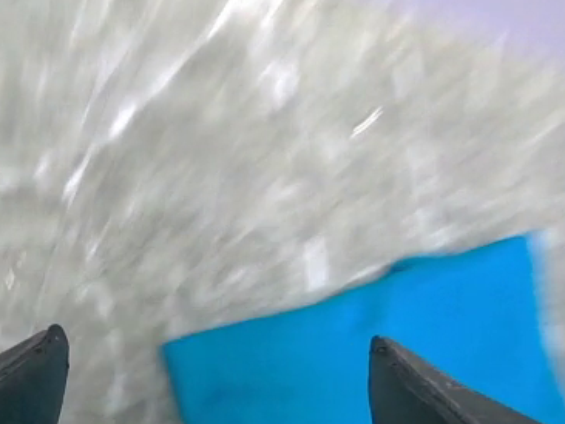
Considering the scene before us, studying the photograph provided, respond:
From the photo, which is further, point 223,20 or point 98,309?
point 223,20

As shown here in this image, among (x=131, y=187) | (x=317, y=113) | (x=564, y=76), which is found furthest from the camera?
(x=564, y=76)

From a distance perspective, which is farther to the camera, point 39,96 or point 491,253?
point 491,253

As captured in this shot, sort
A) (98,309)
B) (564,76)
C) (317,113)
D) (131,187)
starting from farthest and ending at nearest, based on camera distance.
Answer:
1. (564,76)
2. (317,113)
3. (131,187)
4. (98,309)

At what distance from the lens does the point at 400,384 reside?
120 mm

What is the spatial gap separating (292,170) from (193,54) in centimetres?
8.6

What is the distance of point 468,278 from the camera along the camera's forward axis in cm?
38.6

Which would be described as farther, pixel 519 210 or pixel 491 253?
pixel 519 210

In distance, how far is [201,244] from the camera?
12.59 inches

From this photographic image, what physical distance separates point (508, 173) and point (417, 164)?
0.091 meters

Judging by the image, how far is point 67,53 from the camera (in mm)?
303

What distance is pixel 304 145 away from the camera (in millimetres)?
370

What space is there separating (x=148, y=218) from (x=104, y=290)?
0.044 m

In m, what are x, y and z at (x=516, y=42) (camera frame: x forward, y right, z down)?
(0.493, 0.180, -0.130)

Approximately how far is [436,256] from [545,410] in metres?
0.129

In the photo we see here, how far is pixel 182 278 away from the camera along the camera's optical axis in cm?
31.0

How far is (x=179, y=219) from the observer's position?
0.316m

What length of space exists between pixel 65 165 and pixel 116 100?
0.045 meters

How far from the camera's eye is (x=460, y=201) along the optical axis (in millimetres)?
432

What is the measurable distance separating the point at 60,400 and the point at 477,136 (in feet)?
1.252

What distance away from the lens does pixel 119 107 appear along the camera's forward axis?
312mm

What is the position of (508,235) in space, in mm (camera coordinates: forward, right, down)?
(452, 164, 18)

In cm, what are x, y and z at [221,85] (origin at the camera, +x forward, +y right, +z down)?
(34.8, -3.5, -7.1)
